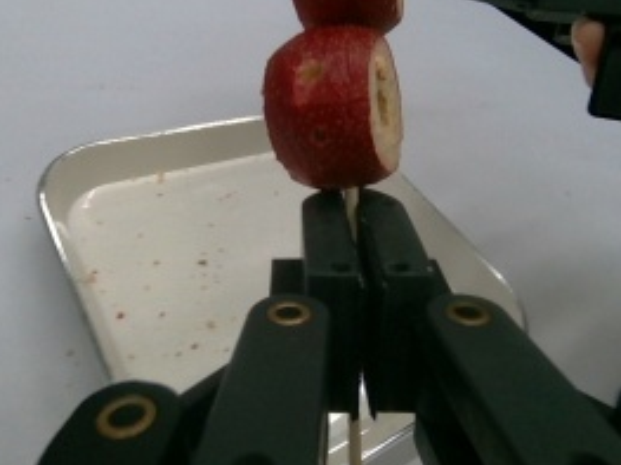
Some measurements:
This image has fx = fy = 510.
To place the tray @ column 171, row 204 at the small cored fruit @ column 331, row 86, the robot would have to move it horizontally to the right in the image.
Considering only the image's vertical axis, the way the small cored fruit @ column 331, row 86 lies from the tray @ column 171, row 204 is up.
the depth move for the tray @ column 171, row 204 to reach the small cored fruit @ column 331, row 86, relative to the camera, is closer
